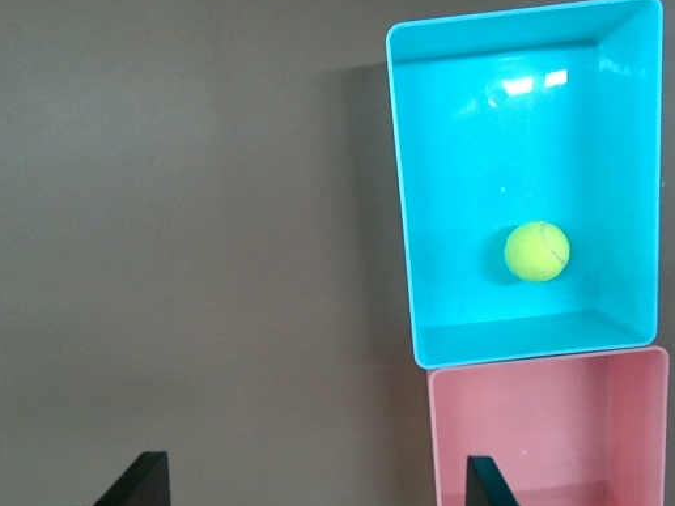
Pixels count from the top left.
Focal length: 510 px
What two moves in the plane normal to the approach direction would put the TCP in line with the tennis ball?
0.201m right and 0.051m up

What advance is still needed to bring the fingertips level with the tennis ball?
about 0.361m

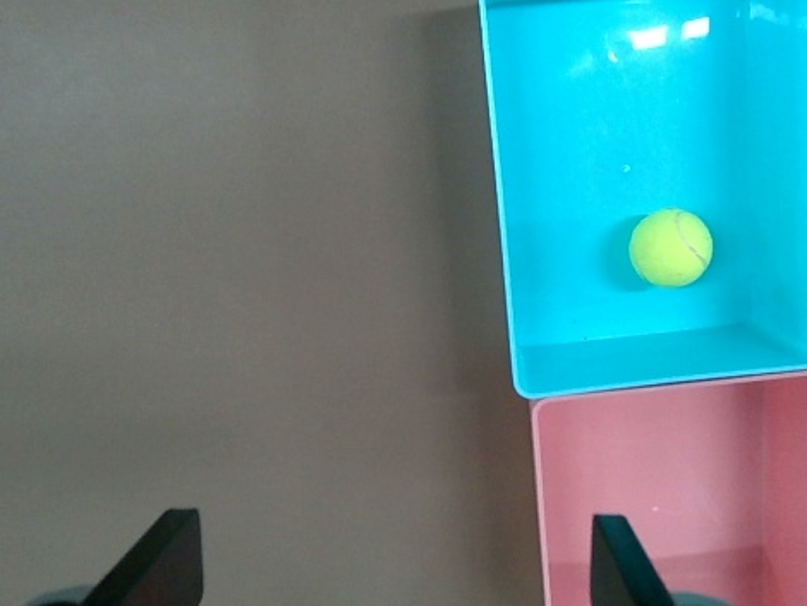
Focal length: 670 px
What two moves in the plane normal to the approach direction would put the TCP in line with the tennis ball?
0.195m right and 0.054m up

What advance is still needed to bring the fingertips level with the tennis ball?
about 0.373m

